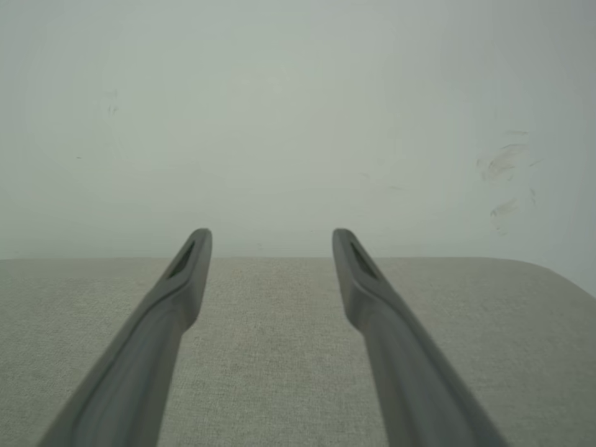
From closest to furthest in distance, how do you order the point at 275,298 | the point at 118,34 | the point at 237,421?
1. the point at 237,421
2. the point at 275,298
3. the point at 118,34

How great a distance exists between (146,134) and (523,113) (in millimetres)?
710

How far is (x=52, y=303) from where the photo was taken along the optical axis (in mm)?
374

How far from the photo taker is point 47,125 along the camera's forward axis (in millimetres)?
589

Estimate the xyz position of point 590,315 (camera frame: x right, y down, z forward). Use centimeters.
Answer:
(33.3, 10.5, 36.1)

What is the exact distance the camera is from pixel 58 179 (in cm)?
63.2

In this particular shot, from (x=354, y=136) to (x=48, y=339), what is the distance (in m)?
0.56

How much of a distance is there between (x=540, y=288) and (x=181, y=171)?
24.68 inches

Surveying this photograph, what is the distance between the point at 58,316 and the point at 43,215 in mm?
476

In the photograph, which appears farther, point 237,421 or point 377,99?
point 377,99

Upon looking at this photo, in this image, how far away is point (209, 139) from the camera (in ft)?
1.94

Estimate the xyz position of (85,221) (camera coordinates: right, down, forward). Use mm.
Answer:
(-506, -5, 669)

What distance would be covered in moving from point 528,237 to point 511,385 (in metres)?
0.48

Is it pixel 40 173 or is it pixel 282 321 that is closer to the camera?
pixel 282 321

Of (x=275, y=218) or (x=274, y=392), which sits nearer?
(x=274, y=392)

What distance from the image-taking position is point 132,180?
627mm

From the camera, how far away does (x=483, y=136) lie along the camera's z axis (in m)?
0.58

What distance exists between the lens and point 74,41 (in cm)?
52.9

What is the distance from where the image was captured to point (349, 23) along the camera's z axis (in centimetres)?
51.7

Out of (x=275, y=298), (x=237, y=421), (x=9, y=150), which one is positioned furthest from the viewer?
(x=9, y=150)

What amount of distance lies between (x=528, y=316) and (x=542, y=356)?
0.07 metres

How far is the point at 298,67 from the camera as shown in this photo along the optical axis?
1.777ft

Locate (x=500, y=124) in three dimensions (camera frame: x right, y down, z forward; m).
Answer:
(0.363, -0.178, 0.567)
